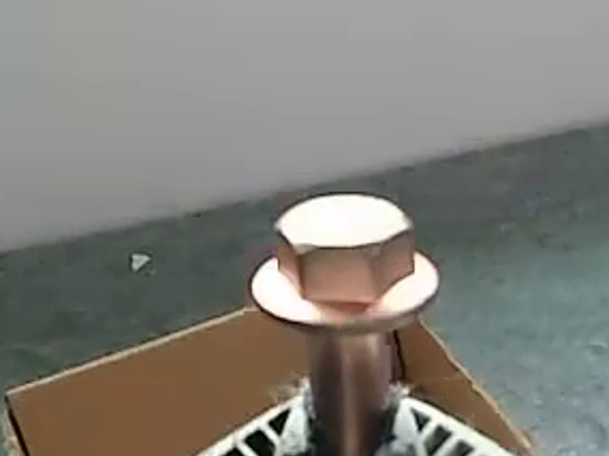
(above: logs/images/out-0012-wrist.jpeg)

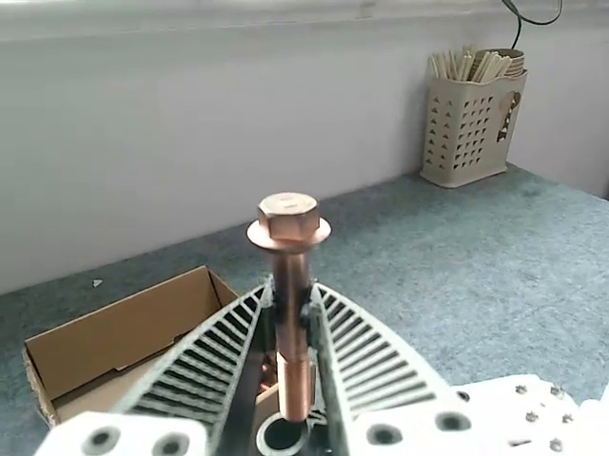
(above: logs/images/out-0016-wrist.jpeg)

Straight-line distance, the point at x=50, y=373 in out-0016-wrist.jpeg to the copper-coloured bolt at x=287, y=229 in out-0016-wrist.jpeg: 304 mm.
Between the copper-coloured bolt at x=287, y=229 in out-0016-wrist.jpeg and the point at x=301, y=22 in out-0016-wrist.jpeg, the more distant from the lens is the point at x=301, y=22 in out-0016-wrist.jpeg.
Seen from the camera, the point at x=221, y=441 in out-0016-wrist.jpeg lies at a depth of 76 mm.
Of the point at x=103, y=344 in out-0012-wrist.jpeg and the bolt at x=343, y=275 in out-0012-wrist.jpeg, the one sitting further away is the point at x=103, y=344 in out-0012-wrist.jpeg.
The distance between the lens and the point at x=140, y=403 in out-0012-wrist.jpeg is 361 mm.
